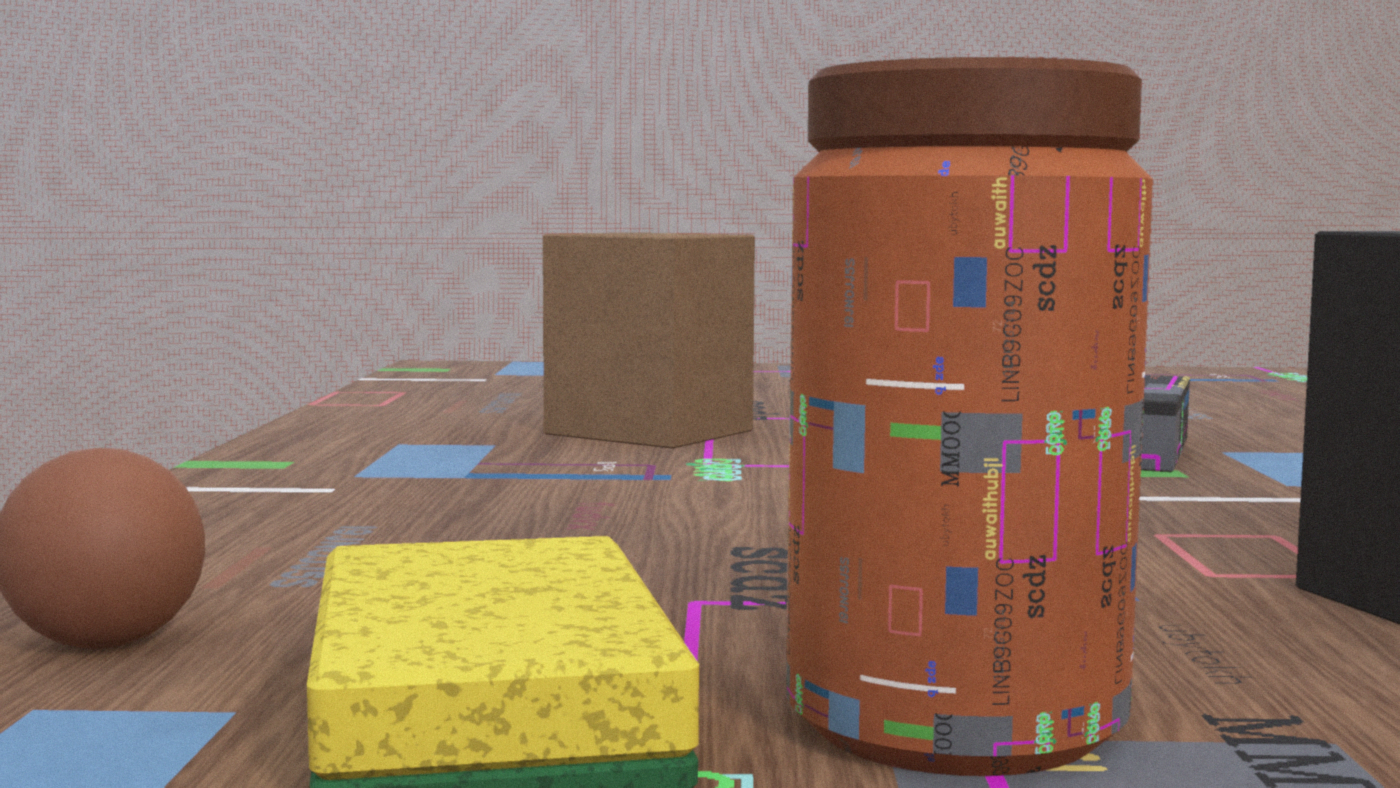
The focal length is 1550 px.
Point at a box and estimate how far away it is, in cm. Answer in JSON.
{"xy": [648, 336], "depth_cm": 65.0}
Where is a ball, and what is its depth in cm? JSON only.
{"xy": [99, 548], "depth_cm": 33.5}
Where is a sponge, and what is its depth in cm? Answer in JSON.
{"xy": [497, 670], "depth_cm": 26.2}
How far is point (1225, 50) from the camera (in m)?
4.070
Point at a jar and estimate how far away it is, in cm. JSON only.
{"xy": [967, 410], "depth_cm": 26.6}
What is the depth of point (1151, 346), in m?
4.117
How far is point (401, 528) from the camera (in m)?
0.488
